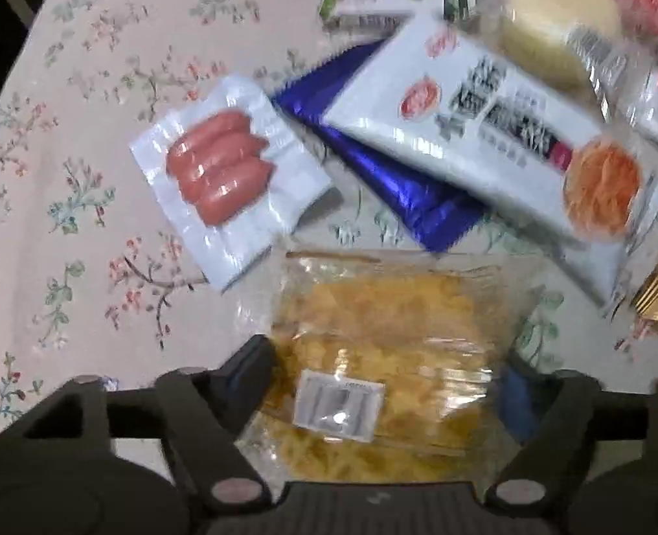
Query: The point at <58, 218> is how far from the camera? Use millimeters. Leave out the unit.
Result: 225
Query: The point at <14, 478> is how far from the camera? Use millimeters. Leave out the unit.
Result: 58
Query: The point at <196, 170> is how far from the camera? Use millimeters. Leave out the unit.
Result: 200
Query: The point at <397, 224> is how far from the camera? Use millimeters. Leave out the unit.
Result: 193
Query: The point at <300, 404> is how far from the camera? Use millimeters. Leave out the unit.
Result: 129
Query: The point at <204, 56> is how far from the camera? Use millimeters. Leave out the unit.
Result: 246
